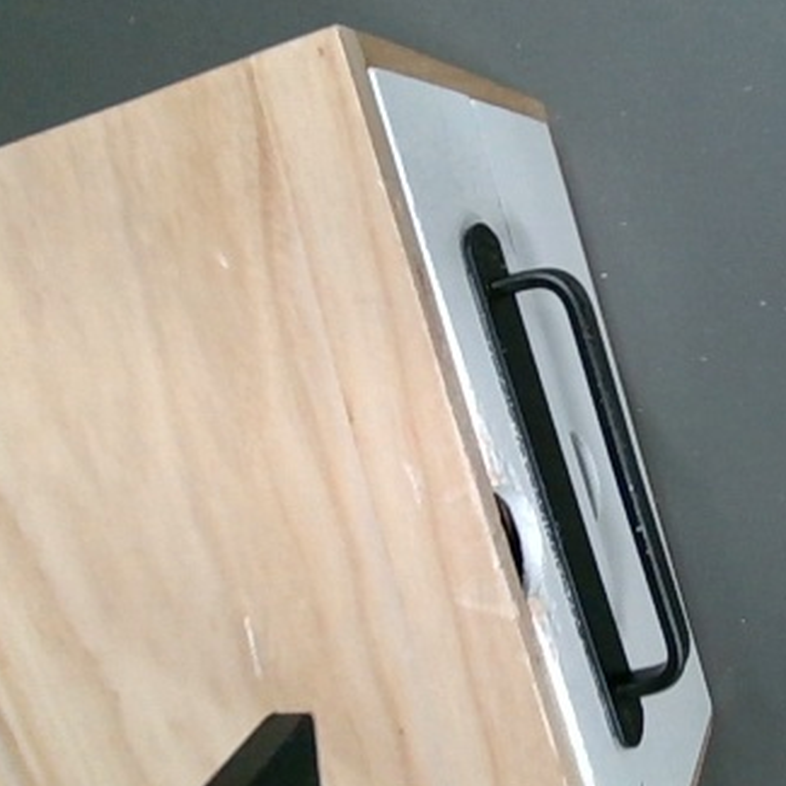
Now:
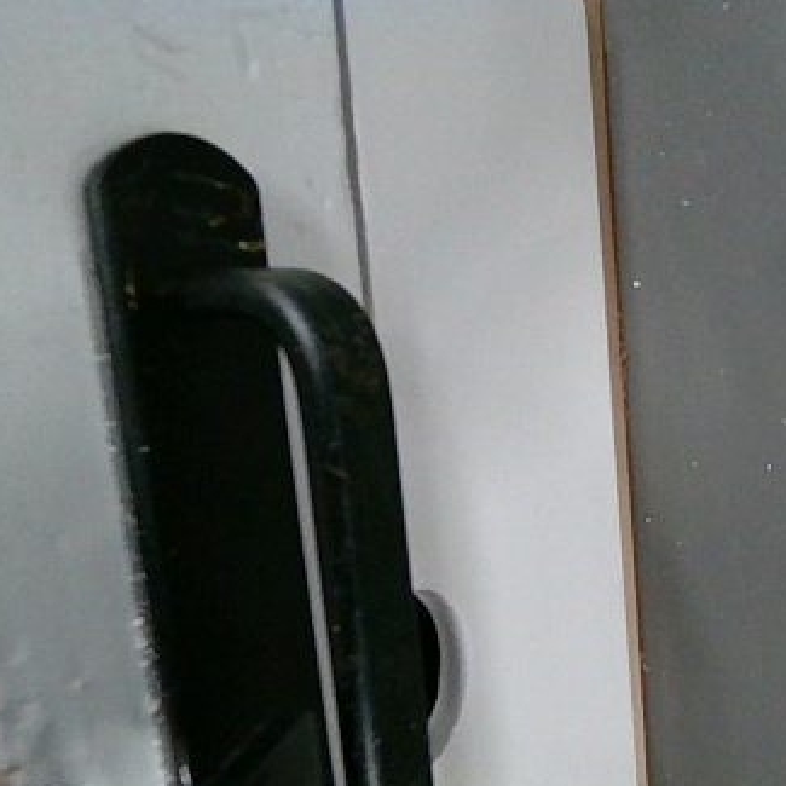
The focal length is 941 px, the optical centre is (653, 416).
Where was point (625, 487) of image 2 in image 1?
[624, 394]
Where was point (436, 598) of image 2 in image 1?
[584, 433]
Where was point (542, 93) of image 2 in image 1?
[543, 177]
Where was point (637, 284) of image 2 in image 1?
[604, 275]
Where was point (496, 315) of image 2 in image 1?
hidden
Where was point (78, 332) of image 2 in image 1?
[476, 305]
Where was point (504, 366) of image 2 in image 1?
hidden
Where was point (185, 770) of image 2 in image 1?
[543, 486]
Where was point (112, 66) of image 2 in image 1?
[454, 199]
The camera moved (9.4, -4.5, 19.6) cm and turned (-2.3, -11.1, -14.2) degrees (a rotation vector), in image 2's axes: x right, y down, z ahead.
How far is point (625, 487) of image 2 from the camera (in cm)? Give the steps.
In image 1: (624, 394)
Lens distortion: small
Without the rotation = (624, 394) rotated by (2.3, 11.1, 14.2) degrees = (817, 372)
Disparity in x = 817 - 625 = 192 px
Pixels from centre = 817 - 653 = 164 px
Depth = (focal length · move right - pixels from centre · move ahead) / disparity = (941 · 9.4 - 164 · 19.6) / 192 = (8845.4 - 3214.4) / 192 = 5631 / 192 = 29.3 cm
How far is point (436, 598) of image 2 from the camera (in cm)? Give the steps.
In image 1: (584, 433)
Lens distortion: small
Without the rotation = (584, 433) rotated by (2.3, 11.1, 14.2) degrees = (768, 401)
Disparity in x = 768 - 436 = 332 px
Pixels from centre = 768 - 653 = 115 px
Depth = (focal length · move right - pixels from centre · move ahead) / disparity = (941 · 9.4 - 115 · 19.6) / 332 = (8845.4 - 2254) / 332 = 6591.4 / 332 = 19.9 cm
